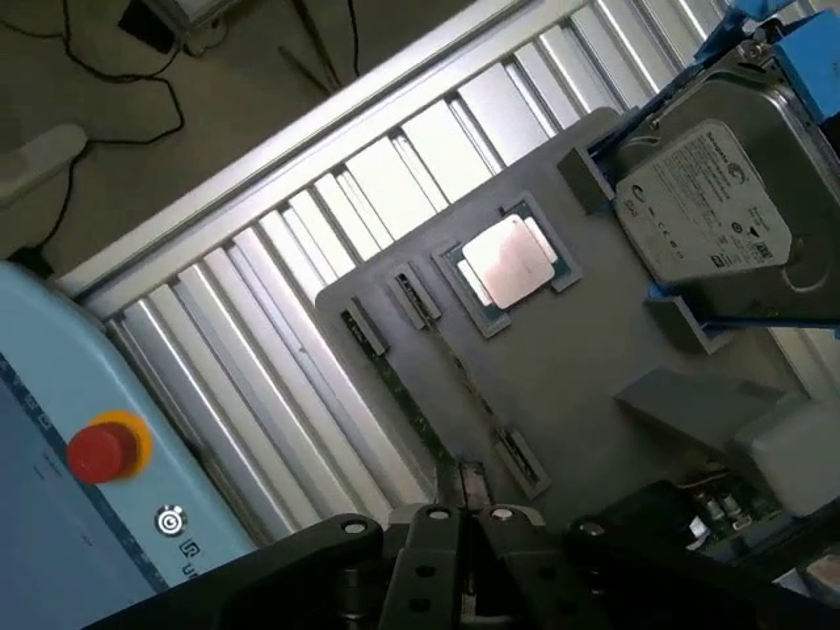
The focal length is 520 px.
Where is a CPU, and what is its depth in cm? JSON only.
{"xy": [508, 260], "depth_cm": 28.4}
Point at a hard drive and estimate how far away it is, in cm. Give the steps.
Location: (715, 217)
Edges: (673, 97), (808, 322)
Apparent size = √((808 − 673)² + (322 − 97)²) = 262 px
Actual size ≈ 10.0 cm
Distance from the camera = focal length × actual size ÷ apparent size = 520 × 10.0 ÷ 262 = 19.8 cm
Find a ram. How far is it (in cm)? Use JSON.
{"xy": [402, 394], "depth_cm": 29.8}
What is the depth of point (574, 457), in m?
0.30
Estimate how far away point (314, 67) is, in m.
1.15
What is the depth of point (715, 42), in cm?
16.0
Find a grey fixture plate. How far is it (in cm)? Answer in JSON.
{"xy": [576, 379], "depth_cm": 29.8}
